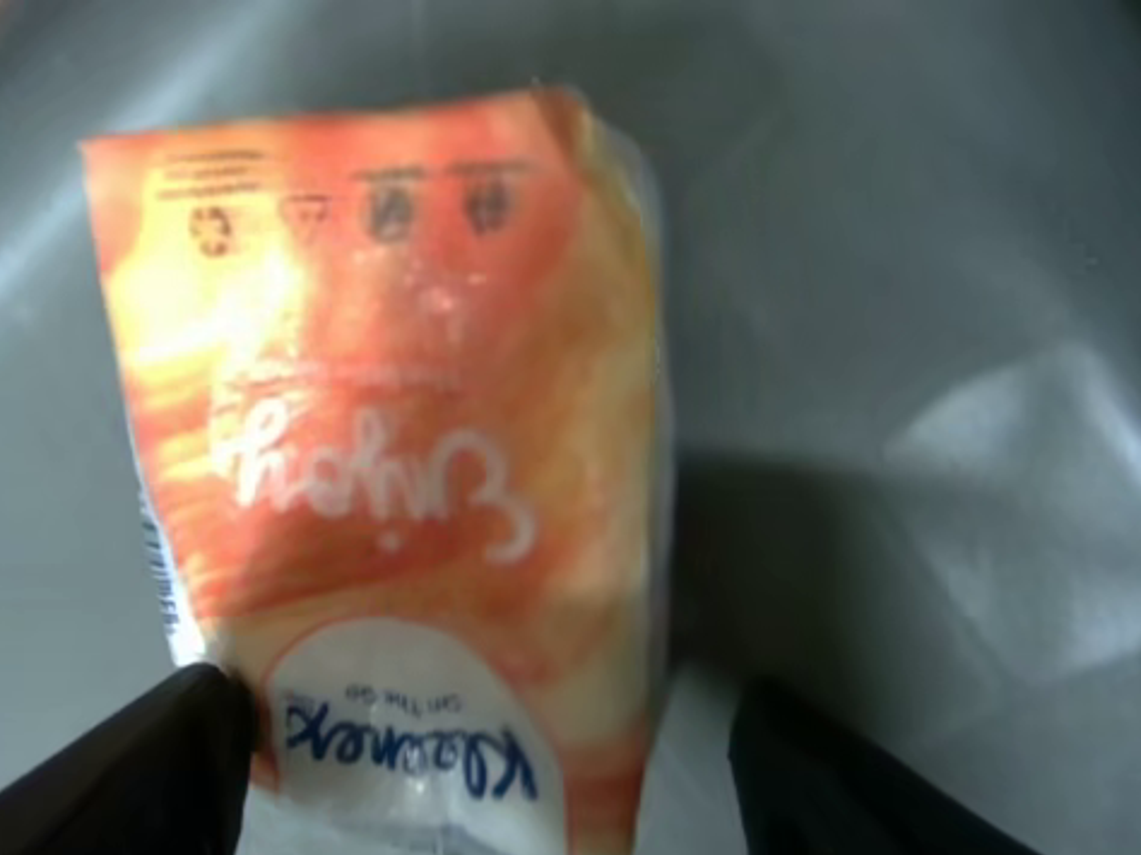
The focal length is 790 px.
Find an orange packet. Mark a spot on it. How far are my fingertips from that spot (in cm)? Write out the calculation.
Where the fingertips would meet: at (481, 713), depth ≈ 9.5 cm
Orange packet: at (381, 285), depth ≈ 7.1 cm
Forward = object depth − fingertip depth = 7.1 − 9.5 = -2.4 cm
Right of the fingertips ≈ -0.9 cm
Down from the fingertips ≈ -4.7 cm
Straight-line distance = √(forward² + right² + down²) = √((-2.4)² + (-0.9)² + (-4.7)²) = 5.4 cm
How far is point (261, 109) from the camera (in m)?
0.100
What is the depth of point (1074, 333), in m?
0.081
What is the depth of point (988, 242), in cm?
8.2
